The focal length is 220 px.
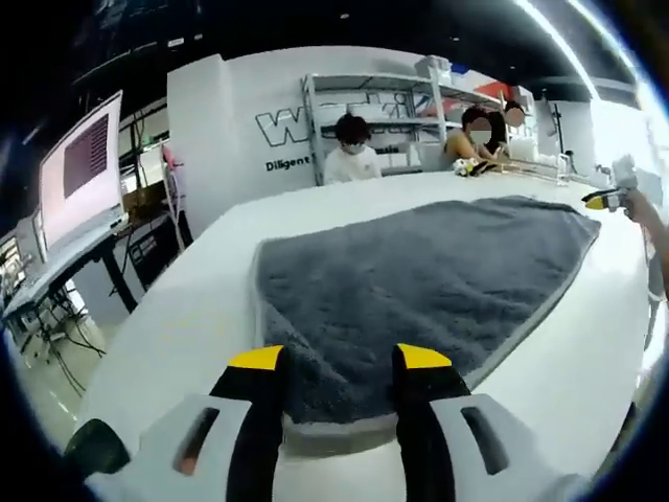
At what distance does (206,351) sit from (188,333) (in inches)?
1.75

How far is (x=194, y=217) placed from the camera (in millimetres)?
2214

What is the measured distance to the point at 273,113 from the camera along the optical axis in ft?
7.294

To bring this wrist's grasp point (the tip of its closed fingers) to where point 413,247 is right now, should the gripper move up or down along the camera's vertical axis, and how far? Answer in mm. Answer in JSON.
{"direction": "up", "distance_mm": 56}

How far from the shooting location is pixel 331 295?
8.05 inches

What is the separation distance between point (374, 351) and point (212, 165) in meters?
2.698

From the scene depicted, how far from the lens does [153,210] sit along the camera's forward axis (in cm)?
185.5

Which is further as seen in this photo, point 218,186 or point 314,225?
point 218,186

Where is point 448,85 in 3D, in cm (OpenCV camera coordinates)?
(147.6, -221.7, 205.2)

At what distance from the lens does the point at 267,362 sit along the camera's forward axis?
0.302ft

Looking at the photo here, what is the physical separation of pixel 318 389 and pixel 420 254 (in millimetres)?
195

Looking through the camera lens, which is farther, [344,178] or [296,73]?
[296,73]

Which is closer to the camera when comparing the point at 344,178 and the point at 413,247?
the point at 413,247

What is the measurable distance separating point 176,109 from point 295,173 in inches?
71.07

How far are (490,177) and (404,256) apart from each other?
1023mm

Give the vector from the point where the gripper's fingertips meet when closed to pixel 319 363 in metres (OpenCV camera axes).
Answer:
(-0.010, 0.024, 0.010)

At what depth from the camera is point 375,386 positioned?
11.4 cm

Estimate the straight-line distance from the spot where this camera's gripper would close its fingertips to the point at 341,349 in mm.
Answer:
28

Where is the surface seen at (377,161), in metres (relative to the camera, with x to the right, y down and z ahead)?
(0.297, -0.675, 1.554)

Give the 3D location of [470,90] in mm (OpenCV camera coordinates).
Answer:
(1945, -2360, 2155)

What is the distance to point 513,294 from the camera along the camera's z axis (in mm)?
157

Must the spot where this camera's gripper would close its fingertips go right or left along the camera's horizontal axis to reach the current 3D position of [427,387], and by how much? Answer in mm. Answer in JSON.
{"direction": "right", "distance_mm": 38}

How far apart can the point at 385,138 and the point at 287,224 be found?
274.6 cm

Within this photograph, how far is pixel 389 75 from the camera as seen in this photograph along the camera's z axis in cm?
189.1

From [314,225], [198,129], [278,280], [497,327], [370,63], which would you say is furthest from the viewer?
[370,63]

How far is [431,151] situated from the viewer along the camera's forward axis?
1652 mm

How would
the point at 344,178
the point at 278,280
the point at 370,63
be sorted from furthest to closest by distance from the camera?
the point at 370,63, the point at 344,178, the point at 278,280
